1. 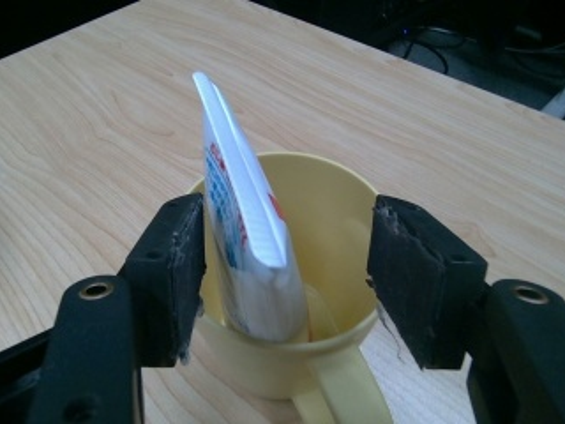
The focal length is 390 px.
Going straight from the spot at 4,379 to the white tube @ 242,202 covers 5 centimeters.
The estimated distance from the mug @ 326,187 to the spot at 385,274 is 8 centimeters.
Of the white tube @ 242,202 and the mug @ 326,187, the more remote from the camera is the mug.
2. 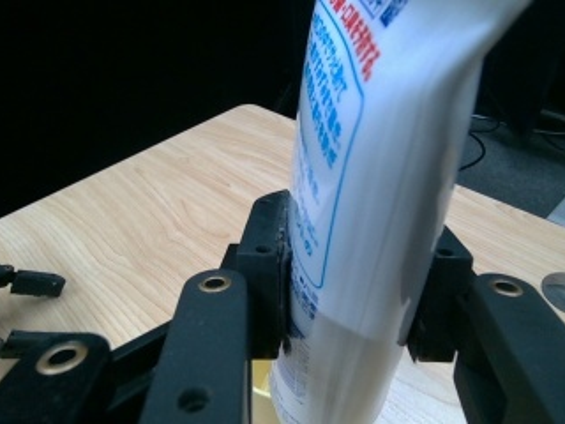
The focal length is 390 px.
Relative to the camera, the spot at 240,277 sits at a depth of 8 centimeters.
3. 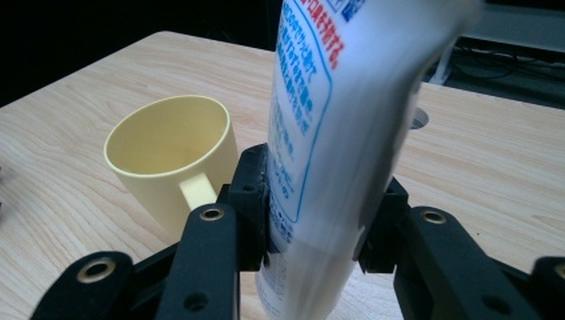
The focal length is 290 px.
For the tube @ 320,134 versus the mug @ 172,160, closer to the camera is the tube.
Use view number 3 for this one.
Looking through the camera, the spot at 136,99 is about 43 centimeters away.
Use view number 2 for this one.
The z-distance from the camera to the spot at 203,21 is 109 centimeters.
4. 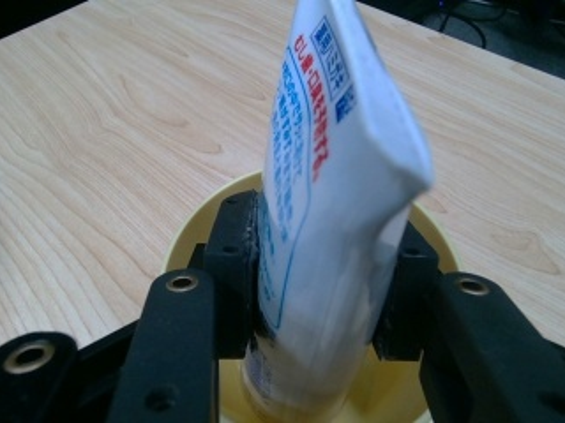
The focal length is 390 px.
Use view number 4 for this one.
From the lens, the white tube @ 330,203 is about 6 centimeters away.
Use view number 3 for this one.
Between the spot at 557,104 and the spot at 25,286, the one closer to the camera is the spot at 25,286.
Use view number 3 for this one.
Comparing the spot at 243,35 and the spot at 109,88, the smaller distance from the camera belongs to the spot at 109,88.
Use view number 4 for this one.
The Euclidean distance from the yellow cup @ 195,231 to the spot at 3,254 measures 20 centimeters.
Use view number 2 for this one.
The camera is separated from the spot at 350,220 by 6 centimeters.
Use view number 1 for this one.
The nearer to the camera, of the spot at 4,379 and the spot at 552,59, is the spot at 4,379.
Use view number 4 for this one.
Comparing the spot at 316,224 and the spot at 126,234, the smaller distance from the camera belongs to the spot at 316,224.
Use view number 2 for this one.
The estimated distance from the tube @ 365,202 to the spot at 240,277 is 3 centimeters.
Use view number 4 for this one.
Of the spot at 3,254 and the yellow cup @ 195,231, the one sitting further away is the spot at 3,254.
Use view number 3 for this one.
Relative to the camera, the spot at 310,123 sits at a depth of 6 centimeters.
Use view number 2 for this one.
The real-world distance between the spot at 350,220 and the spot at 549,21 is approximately 160 centimeters.
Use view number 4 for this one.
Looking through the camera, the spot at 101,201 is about 25 centimeters away.
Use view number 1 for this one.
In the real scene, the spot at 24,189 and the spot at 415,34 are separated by 182 centimeters, point to point.
